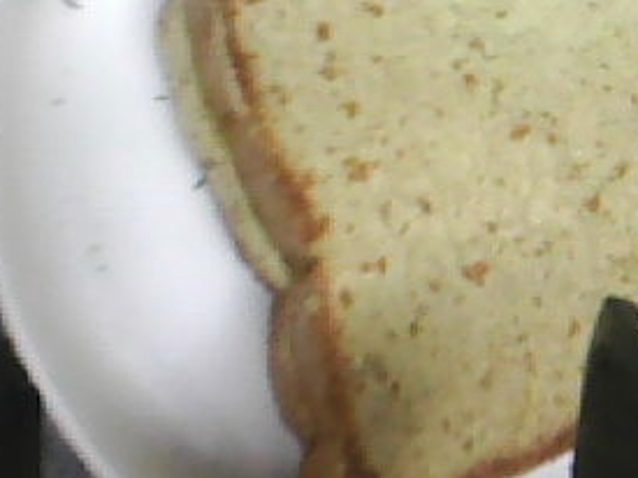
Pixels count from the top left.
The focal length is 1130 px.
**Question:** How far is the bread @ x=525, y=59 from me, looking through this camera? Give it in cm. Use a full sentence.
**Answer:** The bread @ x=525, y=59 has a depth from the camera of 19.1 cm.

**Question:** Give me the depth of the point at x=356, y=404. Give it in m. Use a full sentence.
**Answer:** Measured from the camera, the point at x=356, y=404 is 0.170 m away.

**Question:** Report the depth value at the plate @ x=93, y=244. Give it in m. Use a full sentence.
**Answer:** Measured from the camera, the plate @ x=93, y=244 is 0.203 m away.

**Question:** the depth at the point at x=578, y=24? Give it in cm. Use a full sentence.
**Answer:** The estimated depth of the point at x=578, y=24 from the camera is 19.6 cm.

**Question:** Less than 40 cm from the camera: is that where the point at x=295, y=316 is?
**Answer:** yes

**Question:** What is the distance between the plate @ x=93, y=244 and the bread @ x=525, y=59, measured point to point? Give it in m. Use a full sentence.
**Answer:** The actual distance between the plate @ x=93, y=244 and the bread @ x=525, y=59 is close to 0.082 m.

